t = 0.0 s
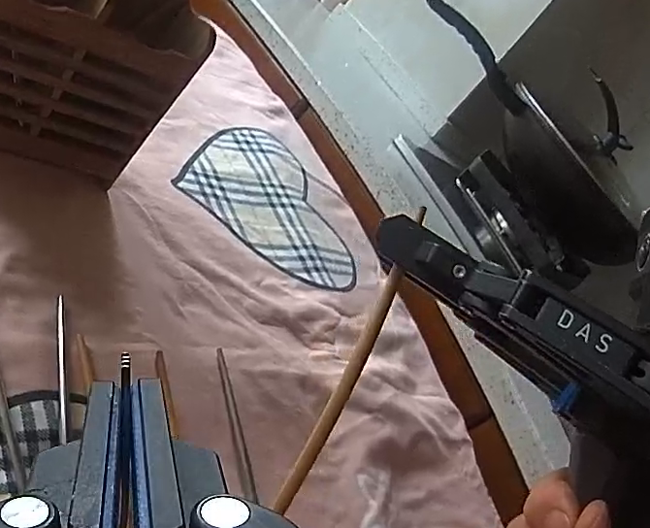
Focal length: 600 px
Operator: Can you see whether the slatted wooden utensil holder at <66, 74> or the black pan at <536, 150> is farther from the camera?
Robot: black pan
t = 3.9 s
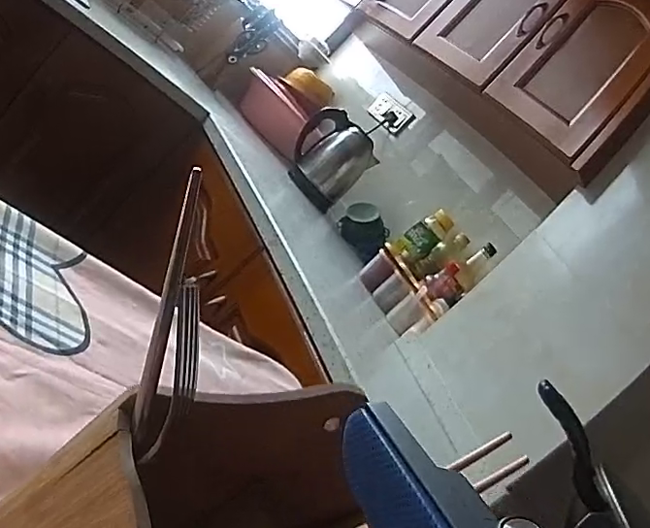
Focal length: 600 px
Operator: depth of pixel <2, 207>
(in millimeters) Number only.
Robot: 434
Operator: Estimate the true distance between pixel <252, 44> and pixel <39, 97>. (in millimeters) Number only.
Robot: 702
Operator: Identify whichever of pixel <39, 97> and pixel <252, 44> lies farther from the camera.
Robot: pixel <252, 44>
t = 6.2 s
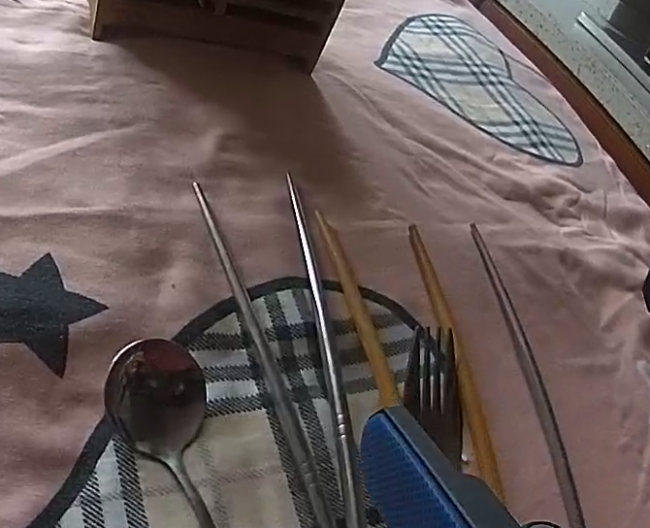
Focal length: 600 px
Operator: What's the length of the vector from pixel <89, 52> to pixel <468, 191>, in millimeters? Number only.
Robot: 227
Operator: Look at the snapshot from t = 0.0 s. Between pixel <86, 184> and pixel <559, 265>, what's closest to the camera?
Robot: pixel <86, 184>
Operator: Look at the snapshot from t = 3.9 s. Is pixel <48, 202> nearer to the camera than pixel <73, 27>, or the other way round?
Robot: pixel <73, 27>
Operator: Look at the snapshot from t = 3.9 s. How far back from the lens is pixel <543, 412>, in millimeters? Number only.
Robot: 905
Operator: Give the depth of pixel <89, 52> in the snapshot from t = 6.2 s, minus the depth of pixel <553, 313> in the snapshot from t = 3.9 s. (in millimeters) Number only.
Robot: -699
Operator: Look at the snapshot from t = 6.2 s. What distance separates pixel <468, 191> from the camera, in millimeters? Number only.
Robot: 348
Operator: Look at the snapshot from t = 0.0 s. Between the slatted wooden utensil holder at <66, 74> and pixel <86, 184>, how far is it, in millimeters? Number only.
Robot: 91
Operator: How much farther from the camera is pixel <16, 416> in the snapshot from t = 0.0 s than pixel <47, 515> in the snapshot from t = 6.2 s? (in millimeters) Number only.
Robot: 102
